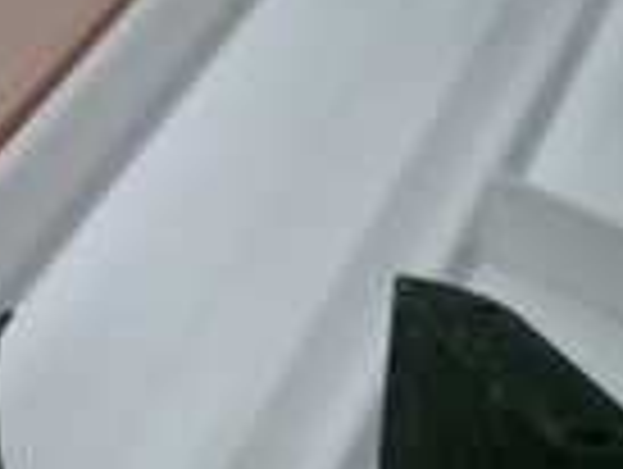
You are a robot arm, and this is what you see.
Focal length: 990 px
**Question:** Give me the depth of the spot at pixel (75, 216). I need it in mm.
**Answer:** 202 mm.

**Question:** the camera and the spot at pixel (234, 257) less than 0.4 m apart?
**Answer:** Yes.

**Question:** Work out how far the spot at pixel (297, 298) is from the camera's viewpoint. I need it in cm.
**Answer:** 20.2 cm.

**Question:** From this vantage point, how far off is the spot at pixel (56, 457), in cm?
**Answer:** 17.2 cm.

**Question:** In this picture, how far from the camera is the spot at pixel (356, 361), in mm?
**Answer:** 196 mm.

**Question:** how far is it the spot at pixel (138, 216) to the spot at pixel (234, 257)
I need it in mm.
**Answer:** 22 mm.

